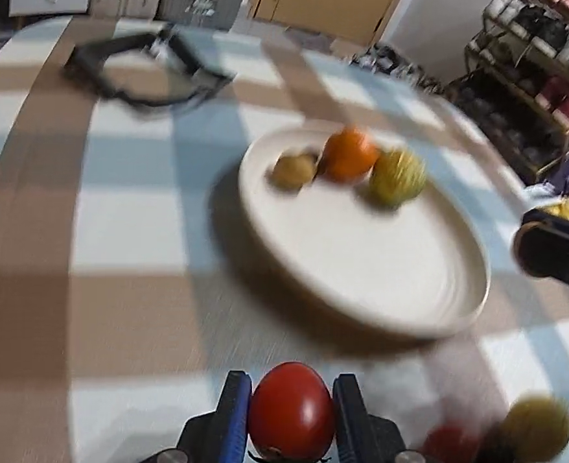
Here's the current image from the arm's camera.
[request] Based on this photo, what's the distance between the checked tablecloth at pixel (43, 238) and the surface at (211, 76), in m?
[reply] 0.241 metres
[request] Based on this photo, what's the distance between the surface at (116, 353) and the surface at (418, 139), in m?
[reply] 0.422 metres
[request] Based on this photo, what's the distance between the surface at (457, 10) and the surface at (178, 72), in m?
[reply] 2.272 metres
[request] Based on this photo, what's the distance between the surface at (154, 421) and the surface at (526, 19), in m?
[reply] 1.838 metres
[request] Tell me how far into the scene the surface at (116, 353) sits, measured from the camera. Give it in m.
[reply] 0.168 metres
